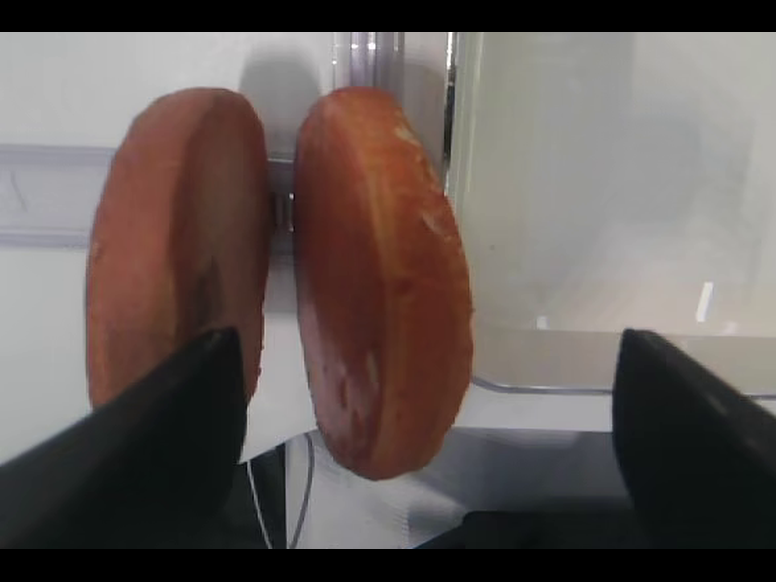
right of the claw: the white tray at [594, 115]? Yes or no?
Yes
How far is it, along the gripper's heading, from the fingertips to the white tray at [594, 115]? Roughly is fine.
4 inches
